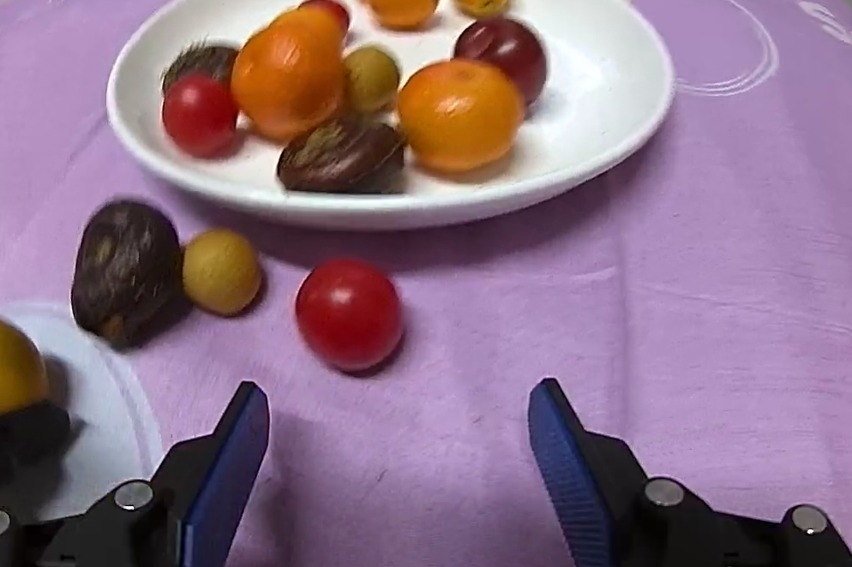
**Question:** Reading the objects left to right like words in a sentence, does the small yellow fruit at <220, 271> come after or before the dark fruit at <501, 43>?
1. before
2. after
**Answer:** 1

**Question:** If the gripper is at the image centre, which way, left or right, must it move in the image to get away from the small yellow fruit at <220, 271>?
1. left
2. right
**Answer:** 2

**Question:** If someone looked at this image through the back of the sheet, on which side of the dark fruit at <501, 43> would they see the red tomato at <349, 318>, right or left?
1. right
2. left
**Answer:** 1

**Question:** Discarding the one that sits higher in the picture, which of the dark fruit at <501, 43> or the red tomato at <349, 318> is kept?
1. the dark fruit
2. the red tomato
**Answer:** 2

